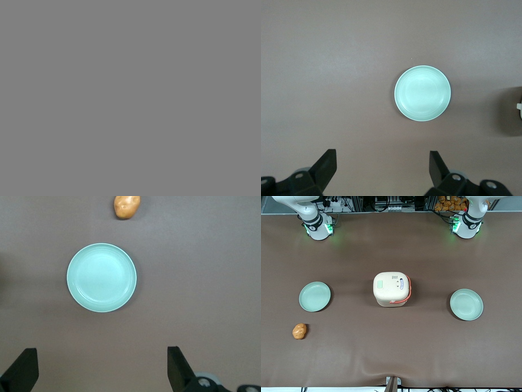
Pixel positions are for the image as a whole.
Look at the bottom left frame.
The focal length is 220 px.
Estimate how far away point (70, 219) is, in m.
0.631
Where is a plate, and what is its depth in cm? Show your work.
Location: (101, 278)
Edge pixels: (76, 252), (126, 302)
Apparent span = √((126 - 76)² + (302 - 252)²) = 71 px
Physical span ≈ 20.0 cm
Depth = focal length · physical span / apparent span = 220 · 20.0 / 71 = 62.0 cm
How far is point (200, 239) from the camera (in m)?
0.630
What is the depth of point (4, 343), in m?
0.673
